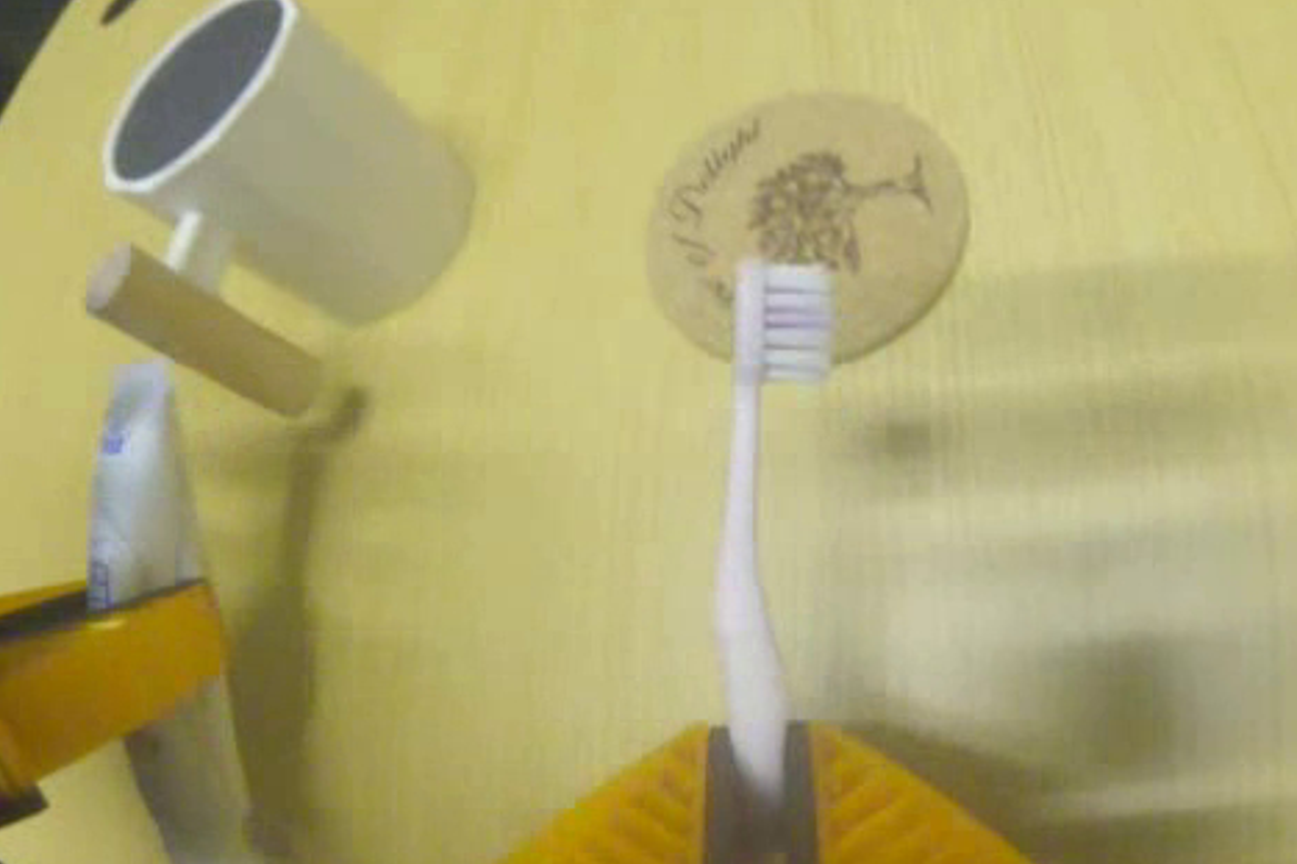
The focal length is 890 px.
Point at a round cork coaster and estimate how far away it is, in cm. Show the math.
Pixel: (820, 179)
Opposite edges: (651, 227), (967, 227)
Size in the image = 967 - 651 = 316 px
Physical size ≈ 9.5 cm
Depth = focal length * physical size / size in the image = 890 * 9.5 / 316 = 26.8 cm
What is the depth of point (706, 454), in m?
0.233
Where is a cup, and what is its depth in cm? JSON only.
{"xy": [276, 156], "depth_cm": 21.3}
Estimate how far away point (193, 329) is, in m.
0.200
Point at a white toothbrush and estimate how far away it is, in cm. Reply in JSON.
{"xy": [784, 304], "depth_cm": 15.3}
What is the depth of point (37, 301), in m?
0.373
